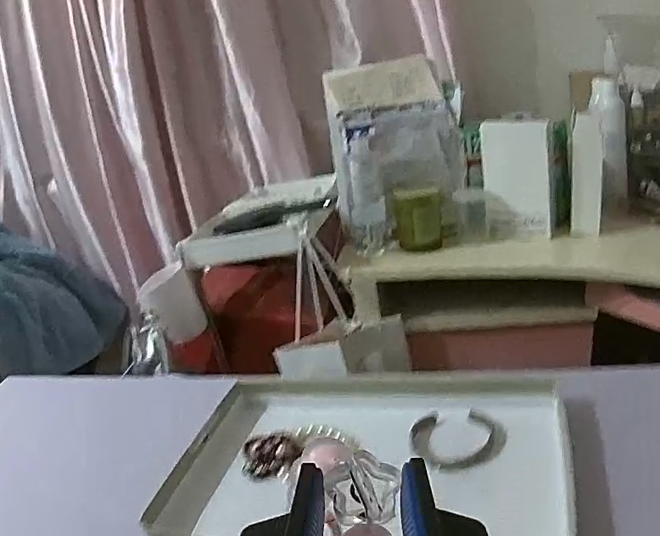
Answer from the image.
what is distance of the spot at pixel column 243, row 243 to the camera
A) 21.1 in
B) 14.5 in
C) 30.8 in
C) 30.8 in
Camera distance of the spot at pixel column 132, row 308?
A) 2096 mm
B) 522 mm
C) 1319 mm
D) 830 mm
C) 1319 mm
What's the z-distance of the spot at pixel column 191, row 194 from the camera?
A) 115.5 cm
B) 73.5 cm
A) 115.5 cm
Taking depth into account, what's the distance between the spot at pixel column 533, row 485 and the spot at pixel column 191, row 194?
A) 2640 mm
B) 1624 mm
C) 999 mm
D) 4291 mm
C) 999 mm
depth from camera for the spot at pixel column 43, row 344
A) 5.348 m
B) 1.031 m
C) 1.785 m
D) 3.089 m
B) 1.031 m
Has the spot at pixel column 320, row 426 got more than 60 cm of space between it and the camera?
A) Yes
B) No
B) No
